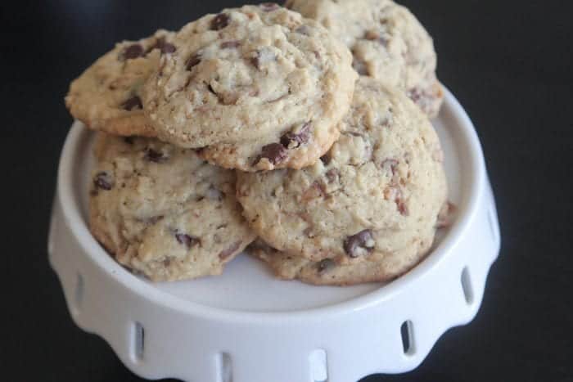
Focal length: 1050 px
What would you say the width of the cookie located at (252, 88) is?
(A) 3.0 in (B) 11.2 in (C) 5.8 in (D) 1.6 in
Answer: A
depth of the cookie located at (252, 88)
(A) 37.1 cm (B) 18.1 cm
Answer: A
